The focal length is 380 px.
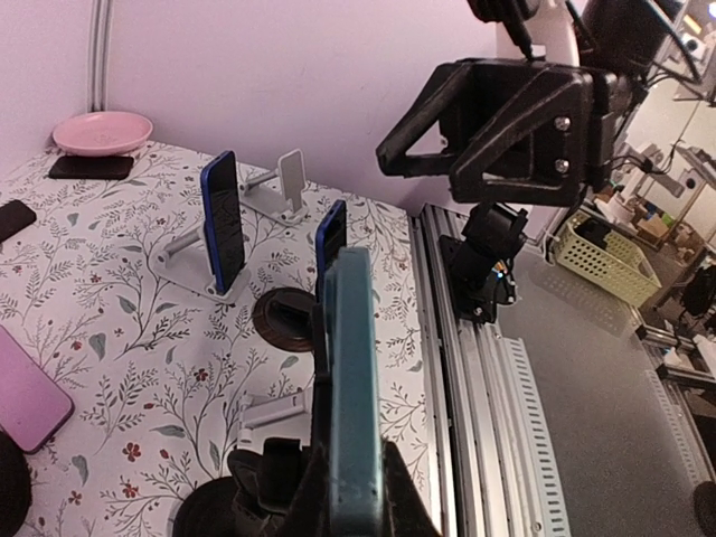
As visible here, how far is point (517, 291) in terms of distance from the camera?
2.062ft

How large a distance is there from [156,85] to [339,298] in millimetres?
762

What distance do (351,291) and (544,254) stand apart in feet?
2.676

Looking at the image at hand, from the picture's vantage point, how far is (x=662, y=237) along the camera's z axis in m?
3.716

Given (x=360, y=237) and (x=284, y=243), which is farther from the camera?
(x=360, y=237)

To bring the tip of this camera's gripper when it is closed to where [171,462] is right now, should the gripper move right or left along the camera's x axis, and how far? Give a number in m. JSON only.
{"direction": "left", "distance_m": 0.156}

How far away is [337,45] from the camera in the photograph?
577mm

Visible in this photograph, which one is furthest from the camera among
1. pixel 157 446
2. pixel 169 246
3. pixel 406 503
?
pixel 169 246

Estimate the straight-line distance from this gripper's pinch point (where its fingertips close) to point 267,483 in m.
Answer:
0.039

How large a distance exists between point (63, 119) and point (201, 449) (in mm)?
670

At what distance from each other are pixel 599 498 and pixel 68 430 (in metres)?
0.581

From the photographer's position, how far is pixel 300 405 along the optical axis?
28.6 centimetres

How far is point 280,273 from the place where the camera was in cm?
48.7

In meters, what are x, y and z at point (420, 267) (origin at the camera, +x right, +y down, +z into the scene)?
(0.103, 0.007, 0.597)

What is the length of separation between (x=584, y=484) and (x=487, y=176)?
17.21 inches

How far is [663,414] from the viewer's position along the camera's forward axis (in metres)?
0.494

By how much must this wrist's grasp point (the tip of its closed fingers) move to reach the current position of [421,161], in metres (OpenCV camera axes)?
(0.033, -0.103, 0.091)

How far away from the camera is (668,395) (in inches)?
21.29

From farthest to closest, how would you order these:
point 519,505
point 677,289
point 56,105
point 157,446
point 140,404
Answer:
1. point 677,289
2. point 56,105
3. point 519,505
4. point 140,404
5. point 157,446

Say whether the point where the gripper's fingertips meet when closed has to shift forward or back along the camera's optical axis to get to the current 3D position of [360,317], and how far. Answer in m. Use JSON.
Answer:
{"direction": "back", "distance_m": 0.020}

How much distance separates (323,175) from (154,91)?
390 millimetres

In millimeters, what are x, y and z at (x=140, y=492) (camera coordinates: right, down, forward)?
(-174, 186, 238)

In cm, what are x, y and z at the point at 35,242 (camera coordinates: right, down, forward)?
(-41.8, -2.8, 37.8)

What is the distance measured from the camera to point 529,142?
16.1 centimetres

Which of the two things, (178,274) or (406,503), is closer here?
(406,503)

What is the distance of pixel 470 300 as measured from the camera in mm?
554

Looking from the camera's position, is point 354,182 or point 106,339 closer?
point 106,339
